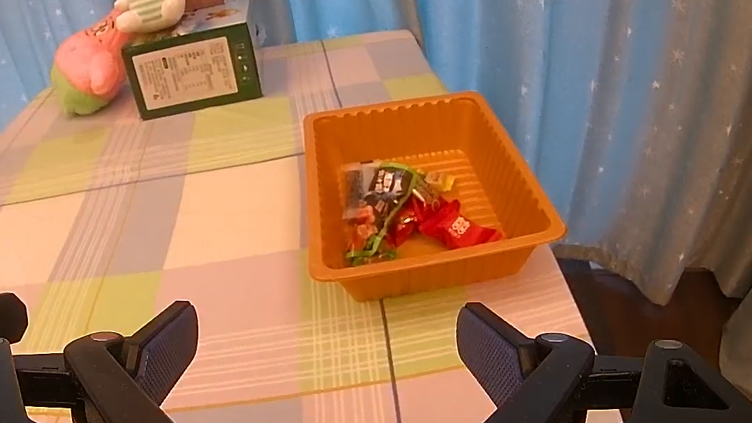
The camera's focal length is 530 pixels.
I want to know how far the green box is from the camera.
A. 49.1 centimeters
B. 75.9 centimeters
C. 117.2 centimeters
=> B
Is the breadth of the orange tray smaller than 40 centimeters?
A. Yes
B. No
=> A
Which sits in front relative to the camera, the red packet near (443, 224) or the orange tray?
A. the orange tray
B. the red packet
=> B
